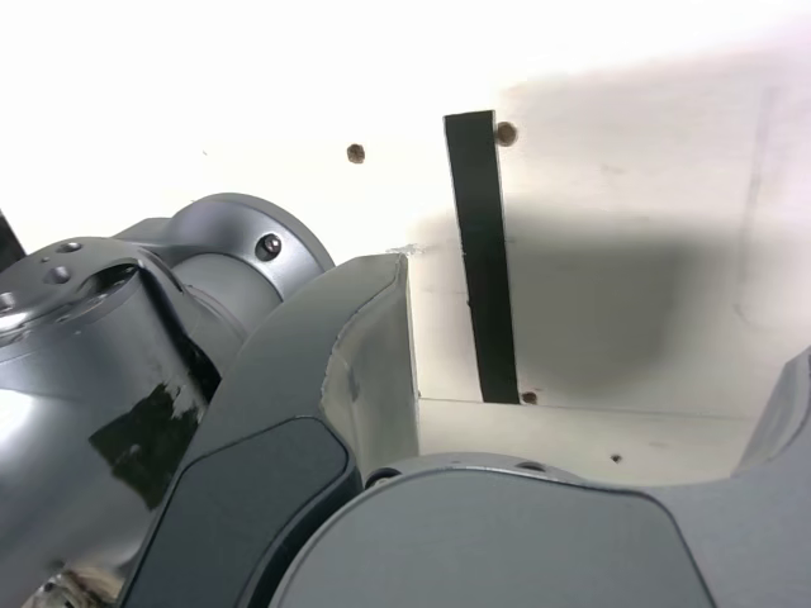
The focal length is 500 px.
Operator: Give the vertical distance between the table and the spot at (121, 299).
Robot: Approximately 10 cm.
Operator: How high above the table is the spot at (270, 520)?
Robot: Approximately 17 cm.
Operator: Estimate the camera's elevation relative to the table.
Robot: Approximately 20 cm.
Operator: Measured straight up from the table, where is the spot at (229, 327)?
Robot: Approximately 6 cm.
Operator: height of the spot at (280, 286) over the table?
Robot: Approximately 2 cm.
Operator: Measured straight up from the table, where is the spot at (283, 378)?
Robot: Approximately 15 cm.
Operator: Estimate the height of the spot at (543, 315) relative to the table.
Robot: Approximately 0 cm.
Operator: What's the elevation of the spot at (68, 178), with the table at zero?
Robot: Approximately 0 cm.
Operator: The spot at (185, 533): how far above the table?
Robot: Approximately 18 cm.
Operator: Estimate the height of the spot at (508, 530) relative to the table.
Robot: Approximately 17 cm.
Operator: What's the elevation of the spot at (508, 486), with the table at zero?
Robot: Approximately 16 cm.
